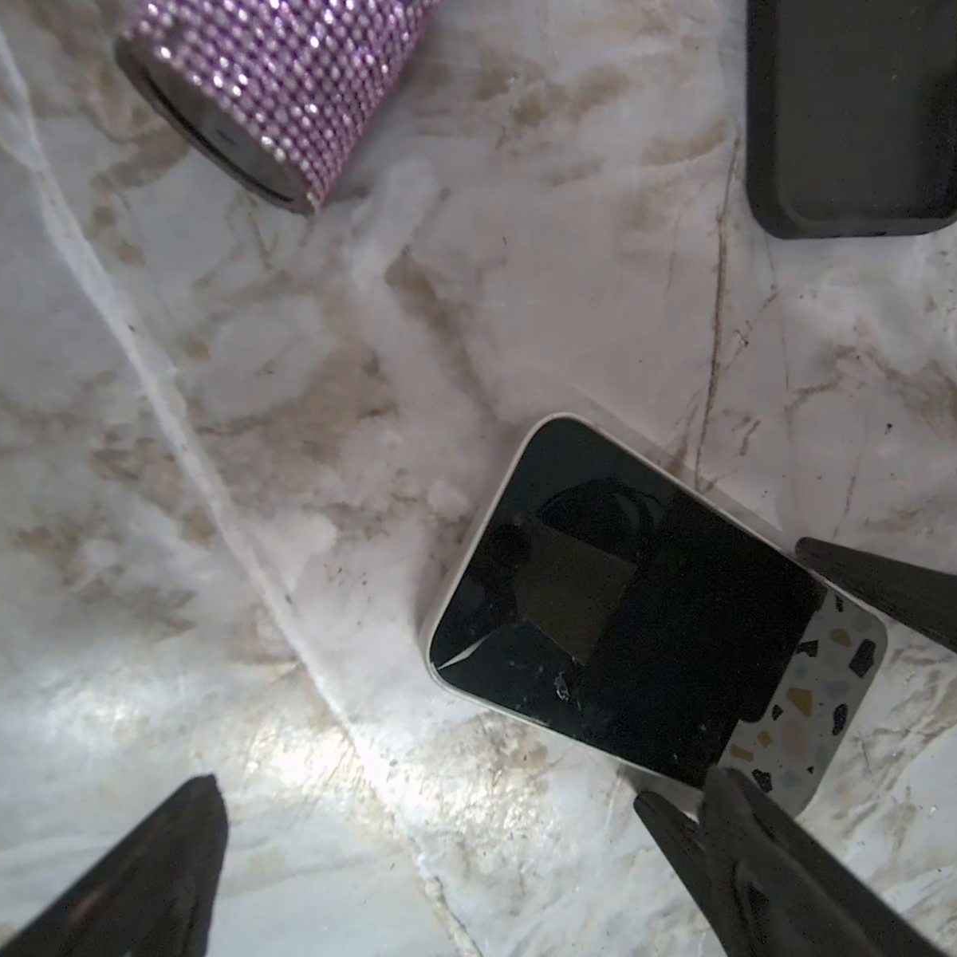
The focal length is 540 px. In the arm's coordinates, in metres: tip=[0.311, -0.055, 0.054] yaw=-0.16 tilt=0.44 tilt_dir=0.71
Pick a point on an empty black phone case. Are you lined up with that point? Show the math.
Empty black phone case: pixel (861, 108)
Going straight down, the gripper lands at: (405, 685)
Offset right in the image ≈ 0.124 m
Offset up in the image ≈ 0.142 m
Image right, in the arm's axes = (cos(yaw), sin(yaw)) = (cos(-0.16), sin(-0.16)) = (0.987, -0.159)
Image up, in the arm's axes = (-sin(yaw), cos(yaw)) = (0.159, 0.987)
Move = offset right · image right + offset up · image up = 0.124 · (0.987, -0.159) + 0.142 · (0.159, 0.987) = (0.145, 0.120) m
New position = tip + move = (0.311, -0.055) + (0.145, 0.120) = (0.456, 0.065) m
Distance to move = √(0.145² + 0.120²) = 0.188 m
Lined up (within 0.02 m)? 0.188 ≥ 0.02, so no
